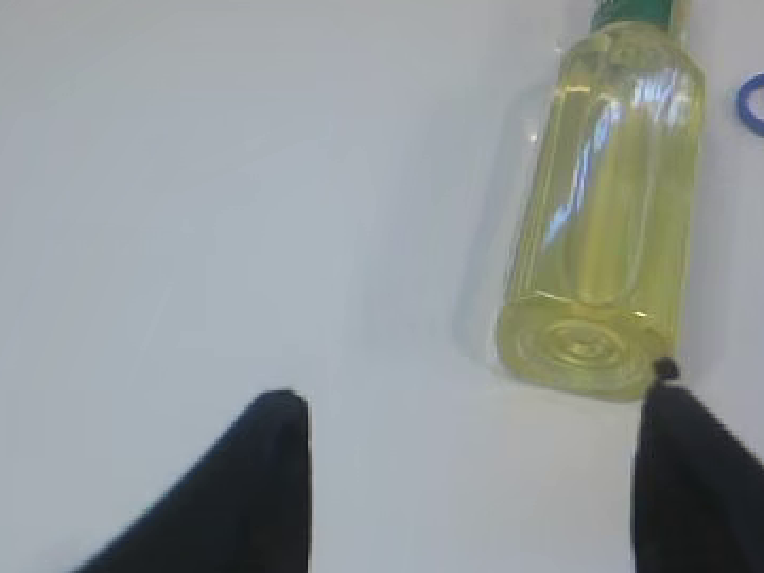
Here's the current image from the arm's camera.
fingertip-to-bottle @ <591, 310> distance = 22.8 centimetres
